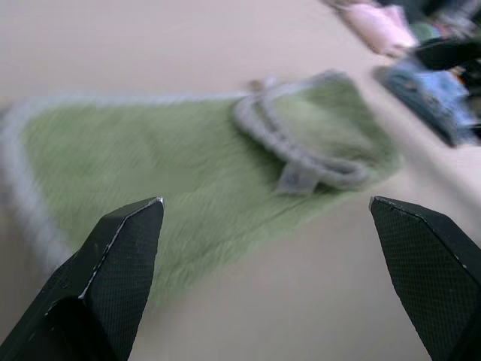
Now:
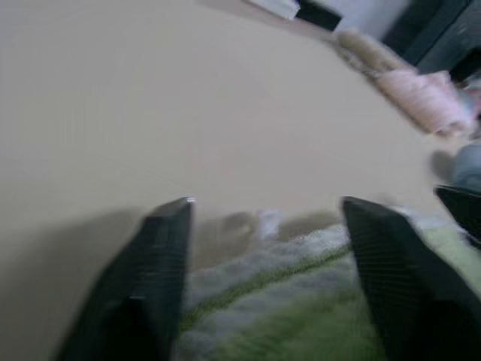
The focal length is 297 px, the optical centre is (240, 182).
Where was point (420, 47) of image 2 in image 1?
out of view
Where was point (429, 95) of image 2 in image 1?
[380, 23]
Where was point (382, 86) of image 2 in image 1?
[346, 16]
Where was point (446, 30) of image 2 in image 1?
out of view
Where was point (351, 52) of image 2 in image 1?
out of view
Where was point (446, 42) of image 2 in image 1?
out of view
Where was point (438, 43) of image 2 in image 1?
out of view
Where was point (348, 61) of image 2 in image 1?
out of view
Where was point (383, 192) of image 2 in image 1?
hidden
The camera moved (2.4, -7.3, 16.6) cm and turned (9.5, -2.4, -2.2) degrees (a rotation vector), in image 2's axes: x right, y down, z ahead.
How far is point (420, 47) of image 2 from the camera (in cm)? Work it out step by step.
Match in image 1: out of view, so can't triangulate
Depth by eye ≈ 93.8 cm
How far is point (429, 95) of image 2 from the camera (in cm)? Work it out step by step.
Match in image 1: (380, 23)
Lens distortion: small
Corrected for the turn = (380, 23) rotated by (-9.5, 2.4, 2.2) degrees = (390, 84)
Disparity in x = 390 - 429 = -39 px
Pixels from centre = 390 - 240 = 150 px
Depth = (focal length * move right - pixels from centre * move ahead) / disparity = (297 * 2.4 - 150 * 16.6) / (-39) = (712.8 - 2490) / (-39) = -1777.2 / (-39) = 45.6 cm
